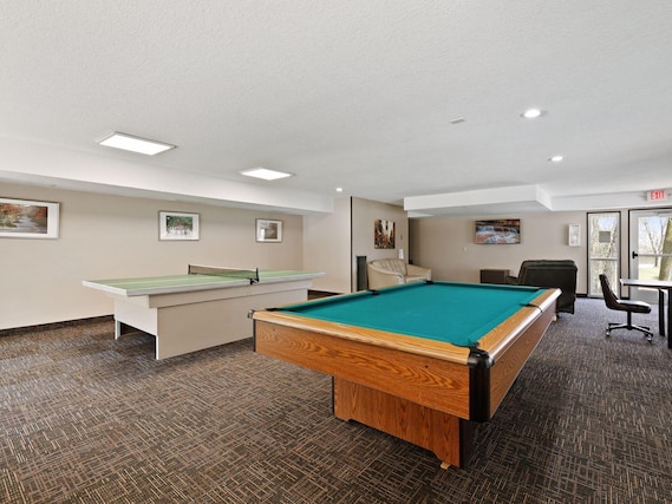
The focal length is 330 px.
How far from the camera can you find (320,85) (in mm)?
2540

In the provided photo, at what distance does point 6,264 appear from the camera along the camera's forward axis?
485cm

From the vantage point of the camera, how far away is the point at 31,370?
11.7 feet

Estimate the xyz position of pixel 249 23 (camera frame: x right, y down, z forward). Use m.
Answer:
(-0.47, -1.26, 1.85)

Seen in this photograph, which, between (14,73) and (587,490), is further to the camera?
(14,73)

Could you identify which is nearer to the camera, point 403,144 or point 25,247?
point 403,144

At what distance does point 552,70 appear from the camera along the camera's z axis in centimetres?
225

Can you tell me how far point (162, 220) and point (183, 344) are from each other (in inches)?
127

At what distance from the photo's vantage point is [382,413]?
87.5 inches

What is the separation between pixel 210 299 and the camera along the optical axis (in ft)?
13.7

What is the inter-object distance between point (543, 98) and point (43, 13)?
3.37 m

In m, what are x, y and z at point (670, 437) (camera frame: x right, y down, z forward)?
(2.20, 1.22, 2.12)

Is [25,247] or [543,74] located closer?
[543,74]

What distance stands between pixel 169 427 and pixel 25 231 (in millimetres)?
4479

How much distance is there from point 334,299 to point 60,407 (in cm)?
235

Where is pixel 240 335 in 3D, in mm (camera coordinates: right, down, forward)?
(-1275, 1126, 4516)

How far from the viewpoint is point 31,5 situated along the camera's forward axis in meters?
1.74

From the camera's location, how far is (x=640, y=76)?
230cm

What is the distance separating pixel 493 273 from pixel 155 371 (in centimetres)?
790

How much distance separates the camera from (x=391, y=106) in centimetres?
291

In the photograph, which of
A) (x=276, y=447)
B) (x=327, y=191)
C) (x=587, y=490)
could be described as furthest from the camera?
(x=327, y=191)

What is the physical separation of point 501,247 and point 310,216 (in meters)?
5.26

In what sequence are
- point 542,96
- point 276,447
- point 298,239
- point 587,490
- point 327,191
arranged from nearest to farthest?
point 587,490, point 276,447, point 542,96, point 327,191, point 298,239
